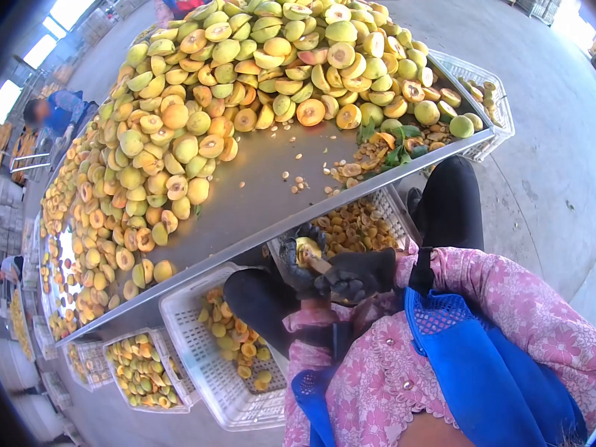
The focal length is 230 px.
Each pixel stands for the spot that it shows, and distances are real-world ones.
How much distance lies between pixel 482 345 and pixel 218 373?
33.77 inches

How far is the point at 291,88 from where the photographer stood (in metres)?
0.435

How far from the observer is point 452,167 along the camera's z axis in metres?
0.381

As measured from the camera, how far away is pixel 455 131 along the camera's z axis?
37.8 cm

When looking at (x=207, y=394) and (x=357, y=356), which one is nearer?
(x=357, y=356)

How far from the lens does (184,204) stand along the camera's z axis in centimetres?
50.2

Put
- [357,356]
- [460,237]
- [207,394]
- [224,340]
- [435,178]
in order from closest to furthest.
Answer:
[357,356] < [460,237] < [435,178] < [207,394] < [224,340]

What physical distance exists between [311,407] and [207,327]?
0.728 m

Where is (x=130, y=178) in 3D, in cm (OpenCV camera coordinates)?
(-41.5, -11.1, 44.6)

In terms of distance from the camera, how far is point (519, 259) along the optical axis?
25.36 inches

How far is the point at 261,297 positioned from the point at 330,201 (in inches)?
8.50

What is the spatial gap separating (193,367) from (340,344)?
575 mm

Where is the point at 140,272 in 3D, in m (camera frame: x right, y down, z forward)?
(-0.414, 0.122, 0.485)

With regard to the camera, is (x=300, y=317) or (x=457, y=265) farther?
(x=300, y=317)

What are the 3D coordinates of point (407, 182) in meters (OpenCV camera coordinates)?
(0.425, -0.165, 0.811)

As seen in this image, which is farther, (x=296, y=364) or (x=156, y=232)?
(x=156, y=232)

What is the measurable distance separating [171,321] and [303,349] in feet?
1.819

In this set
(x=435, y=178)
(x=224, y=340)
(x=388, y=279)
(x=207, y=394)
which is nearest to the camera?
(x=388, y=279)

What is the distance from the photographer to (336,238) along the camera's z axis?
722mm

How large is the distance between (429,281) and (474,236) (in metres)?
0.195

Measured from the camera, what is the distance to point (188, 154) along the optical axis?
1.551 feet

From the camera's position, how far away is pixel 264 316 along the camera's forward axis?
0.398 meters

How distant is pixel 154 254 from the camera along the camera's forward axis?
542mm
